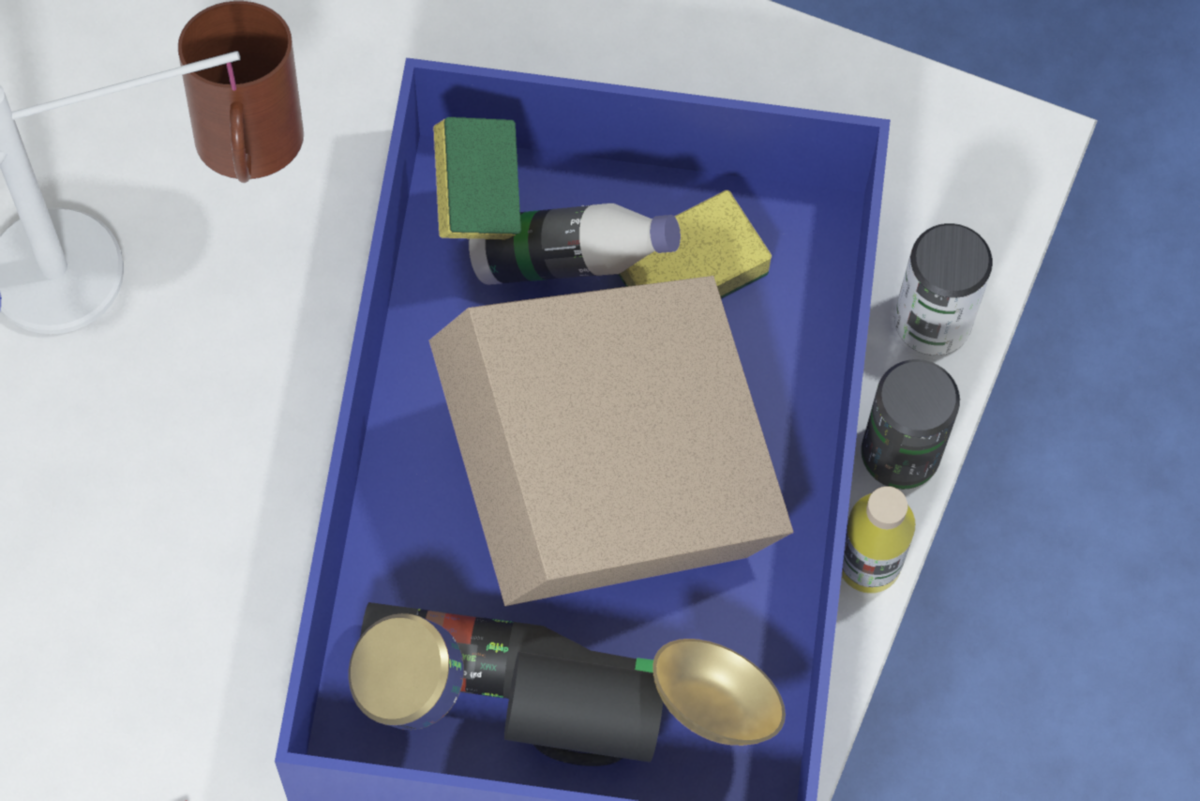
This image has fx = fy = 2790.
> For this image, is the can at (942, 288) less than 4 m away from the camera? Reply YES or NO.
YES
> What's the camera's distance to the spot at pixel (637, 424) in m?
2.15
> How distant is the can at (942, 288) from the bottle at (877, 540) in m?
0.22
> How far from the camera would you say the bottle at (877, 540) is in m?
2.15
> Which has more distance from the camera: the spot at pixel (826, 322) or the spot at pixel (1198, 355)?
spot at pixel (1198, 355)
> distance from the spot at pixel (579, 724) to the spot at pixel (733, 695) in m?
0.13
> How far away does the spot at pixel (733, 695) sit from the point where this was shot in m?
2.13
